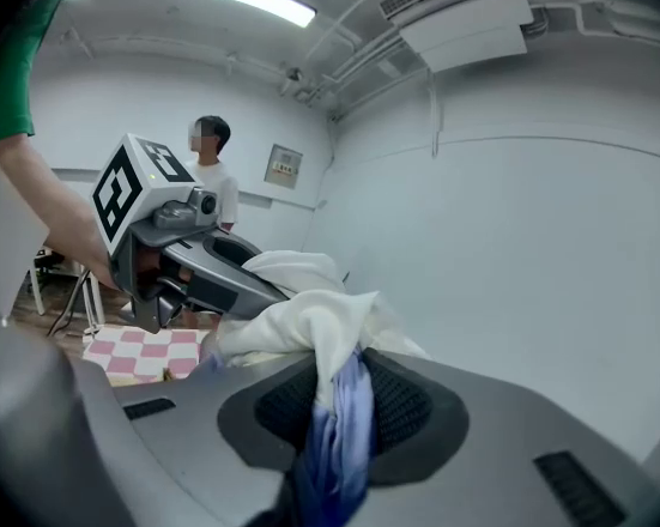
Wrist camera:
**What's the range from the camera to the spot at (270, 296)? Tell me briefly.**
The range from the camera to the spot at (270, 296) is 12.8 cm.

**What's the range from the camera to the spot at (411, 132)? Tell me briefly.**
The range from the camera to the spot at (411, 132) is 141.7 cm.

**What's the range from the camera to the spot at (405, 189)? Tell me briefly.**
The range from the camera to the spot at (405, 189) is 147.6 cm.

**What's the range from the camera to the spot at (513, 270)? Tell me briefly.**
The range from the camera to the spot at (513, 270) is 76.9 cm.

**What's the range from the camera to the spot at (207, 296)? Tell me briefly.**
The range from the camera to the spot at (207, 296) is 11.5 cm.

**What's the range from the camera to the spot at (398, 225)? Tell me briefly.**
The range from the camera to the spot at (398, 225) is 153.6 cm.

